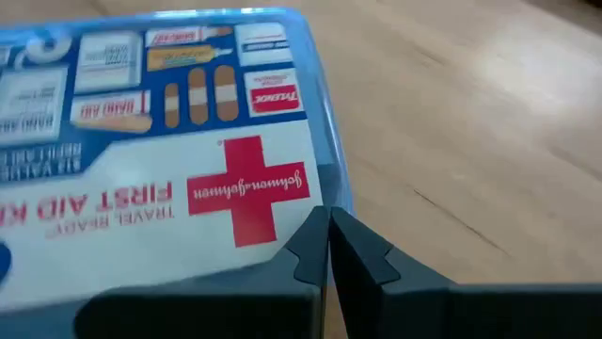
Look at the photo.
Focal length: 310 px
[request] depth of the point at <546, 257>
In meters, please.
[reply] Approximately 0.149 m.
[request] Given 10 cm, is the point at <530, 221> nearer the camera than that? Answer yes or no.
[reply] No.
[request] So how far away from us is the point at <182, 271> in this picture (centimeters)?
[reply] Approximately 10.3 cm.
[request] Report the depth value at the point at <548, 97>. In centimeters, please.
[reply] Approximately 18.8 cm.
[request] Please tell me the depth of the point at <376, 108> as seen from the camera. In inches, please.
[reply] Approximately 7.0 in.
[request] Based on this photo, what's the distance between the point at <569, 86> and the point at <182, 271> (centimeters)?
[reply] Approximately 24.6 cm.
